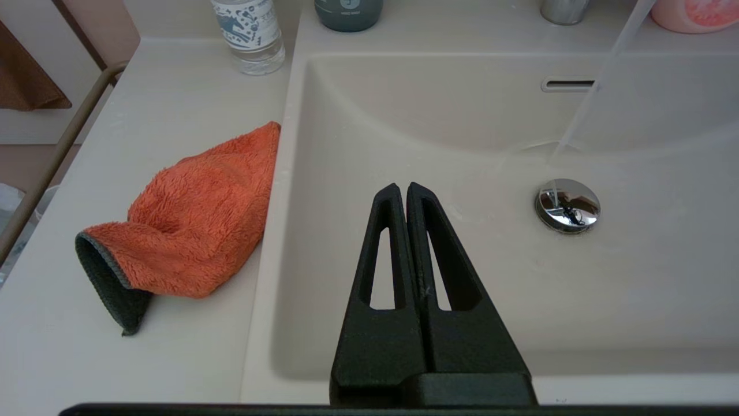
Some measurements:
Q: Estimate the camera's range to the spot at pixel 353,101.
[A] 27.8 centimetres
[B] 47.3 centimetres
A: B
Q: Please tell me the depth of the counter at pixel 174,86 as seen from the camera.
[A] 51.3 centimetres
[B] 10.1 centimetres
[C] 29.9 centimetres
[D] 17.4 centimetres
A: A
Q: Estimate how far from the lens the chrome drain plug at pixel 567,204 is.
[A] 20.1 centimetres
[B] 40.9 centimetres
A: B
Q: does the spot at pixel 148,25 sit further than 100 centimetres away from the lens
[A] No
[B] Yes
A: A
Q: Please give distance of the spot at pixel 307,43 from the spot at pixel 148,25.
[A] 29.1 centimetres
[B] 60.4 centimetres
A: A
Q: Determine the distance from the chrome drain plug at pixel 567,204 to the spot at pixel 537,57.
[A] 45.2 centimetres
[B] 72.1 centimetres
[C] 17.8 centimetres
[D] 28.3 centimetres
A: C
Q: Is it the case that the beige sink basin at pixel 462,133 is closer to the camera than the spot at pixel 514,280?
[A] Yes
[B] No
A: B
